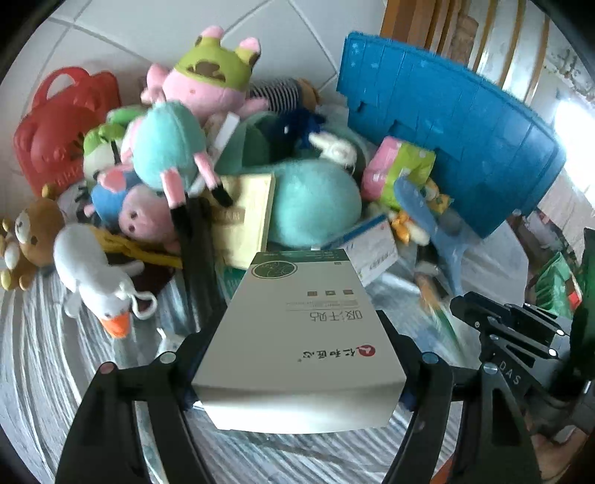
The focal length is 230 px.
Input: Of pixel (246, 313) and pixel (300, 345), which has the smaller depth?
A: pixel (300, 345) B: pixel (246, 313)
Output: A
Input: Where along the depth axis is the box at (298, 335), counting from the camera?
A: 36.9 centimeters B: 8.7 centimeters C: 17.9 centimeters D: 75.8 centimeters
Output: B
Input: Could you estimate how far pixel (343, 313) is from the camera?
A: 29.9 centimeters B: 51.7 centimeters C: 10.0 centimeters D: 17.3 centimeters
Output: C
